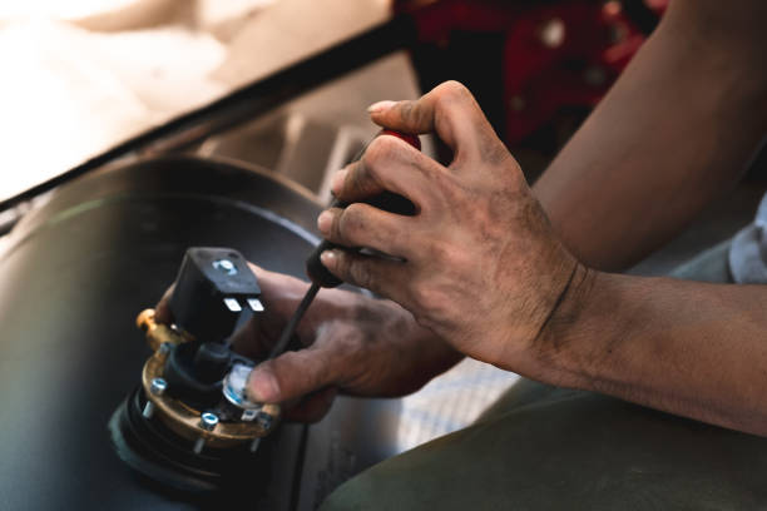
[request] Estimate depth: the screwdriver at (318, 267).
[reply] 73 centimeters
